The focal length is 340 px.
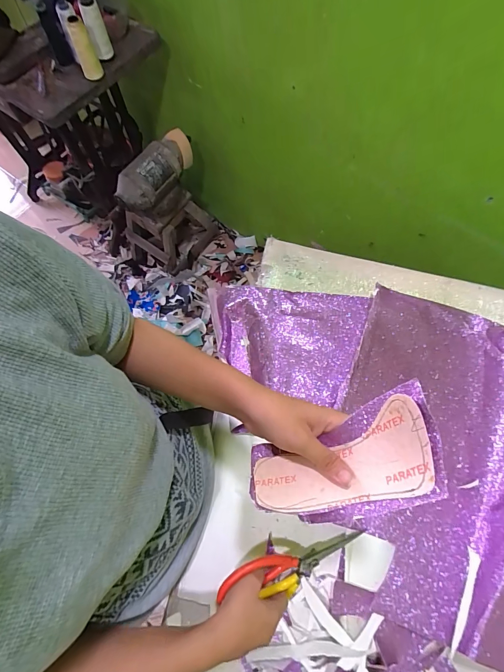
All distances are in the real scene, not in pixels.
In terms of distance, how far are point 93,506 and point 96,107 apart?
1.37 m

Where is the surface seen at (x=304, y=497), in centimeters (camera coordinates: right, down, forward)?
(4.6, 14.1, 29.4)

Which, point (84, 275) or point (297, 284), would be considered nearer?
point (84, 275)

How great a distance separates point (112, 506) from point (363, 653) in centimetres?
39.7

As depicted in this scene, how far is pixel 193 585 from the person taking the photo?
0.47 metres

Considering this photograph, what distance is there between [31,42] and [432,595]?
4.689ft

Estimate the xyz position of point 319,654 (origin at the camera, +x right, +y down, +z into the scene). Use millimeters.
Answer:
(85, 403, 427)

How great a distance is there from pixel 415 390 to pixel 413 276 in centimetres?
42.1

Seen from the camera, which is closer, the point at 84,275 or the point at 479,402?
the point at 84,275

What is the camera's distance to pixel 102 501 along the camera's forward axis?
0.818 feet

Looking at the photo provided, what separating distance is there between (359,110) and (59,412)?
120.4 centimetres

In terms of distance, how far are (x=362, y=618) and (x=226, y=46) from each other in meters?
1.25

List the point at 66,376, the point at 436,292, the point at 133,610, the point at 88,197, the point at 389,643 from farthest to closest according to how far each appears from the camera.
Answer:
the point at 88,197 > the point at 436,292 > the point at 389,643 > the point at 133,610 > the point at 66,376

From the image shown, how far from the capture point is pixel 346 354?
580mm

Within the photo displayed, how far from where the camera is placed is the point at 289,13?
725mm

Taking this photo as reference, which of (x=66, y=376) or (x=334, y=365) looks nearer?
(x=66, y=376)

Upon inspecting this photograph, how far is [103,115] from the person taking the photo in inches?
46.06

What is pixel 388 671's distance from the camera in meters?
0.41

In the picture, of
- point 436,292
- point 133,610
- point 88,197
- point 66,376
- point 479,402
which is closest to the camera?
point 66,376

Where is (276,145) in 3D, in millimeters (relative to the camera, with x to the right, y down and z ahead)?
(89, -692, 1230)

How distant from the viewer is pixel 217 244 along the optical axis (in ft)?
5.08

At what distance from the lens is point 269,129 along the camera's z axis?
1.16m

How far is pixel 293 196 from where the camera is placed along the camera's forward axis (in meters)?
1.46
